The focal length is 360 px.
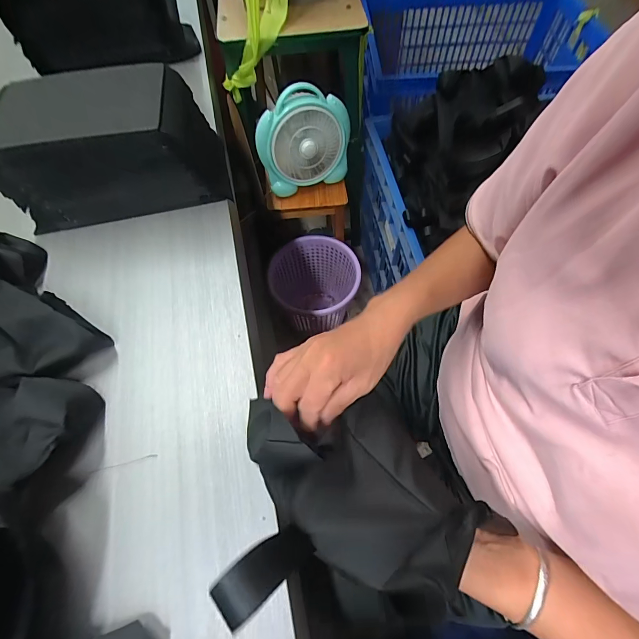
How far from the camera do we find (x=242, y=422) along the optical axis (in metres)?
0.405

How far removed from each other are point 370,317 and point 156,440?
279 millimetres

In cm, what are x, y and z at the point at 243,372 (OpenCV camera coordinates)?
(-9.1, 6.4, 42.9)

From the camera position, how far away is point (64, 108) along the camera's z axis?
51.1cm

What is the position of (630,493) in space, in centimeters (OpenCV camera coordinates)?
(19.0, 10.7, 21.7)

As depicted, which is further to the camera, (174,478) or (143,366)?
(143,366)

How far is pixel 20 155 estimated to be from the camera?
1.466ft

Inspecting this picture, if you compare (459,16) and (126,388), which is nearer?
(126,388)

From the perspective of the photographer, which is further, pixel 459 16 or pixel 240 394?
pixel 459 16

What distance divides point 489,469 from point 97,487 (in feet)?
1.356

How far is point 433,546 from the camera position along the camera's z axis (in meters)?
0.257

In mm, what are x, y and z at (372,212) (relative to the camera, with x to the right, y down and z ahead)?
(175, -355, 1184)

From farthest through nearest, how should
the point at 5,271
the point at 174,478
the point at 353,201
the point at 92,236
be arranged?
the point at 353,201 > the point at 92,236 > the point at 5,271 > the point at 174,478

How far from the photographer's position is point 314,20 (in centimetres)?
79.5

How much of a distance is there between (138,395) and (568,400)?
43.5cm

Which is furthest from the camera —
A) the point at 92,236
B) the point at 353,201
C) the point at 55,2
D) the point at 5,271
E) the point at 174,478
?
the point at 353,201

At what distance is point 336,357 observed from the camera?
11.80 inches

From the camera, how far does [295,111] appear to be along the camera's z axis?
0.824 metres

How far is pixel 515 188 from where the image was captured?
0.289 metres

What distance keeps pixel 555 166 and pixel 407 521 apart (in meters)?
0.273

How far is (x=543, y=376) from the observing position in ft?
0.884

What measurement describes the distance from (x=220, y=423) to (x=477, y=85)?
2.989 ft

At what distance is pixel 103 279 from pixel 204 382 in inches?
8.96
